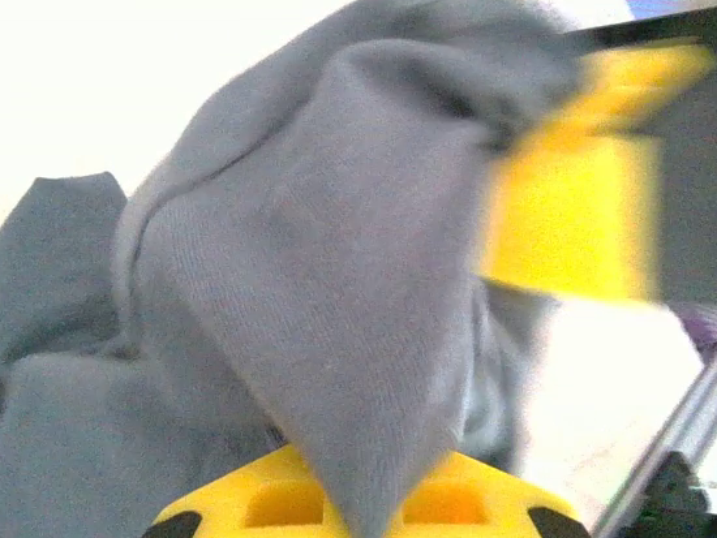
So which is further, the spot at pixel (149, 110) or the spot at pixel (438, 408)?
the spot at pixel (149, 110)
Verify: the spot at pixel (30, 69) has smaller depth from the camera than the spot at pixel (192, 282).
no
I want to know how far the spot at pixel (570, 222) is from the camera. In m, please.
0.094 m
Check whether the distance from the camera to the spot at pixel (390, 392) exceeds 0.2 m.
no
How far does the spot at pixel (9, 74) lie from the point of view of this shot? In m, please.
0.315 m
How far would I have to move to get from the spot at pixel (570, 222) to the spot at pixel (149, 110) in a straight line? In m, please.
0.335 m
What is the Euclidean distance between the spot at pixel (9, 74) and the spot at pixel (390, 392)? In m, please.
0.359 m
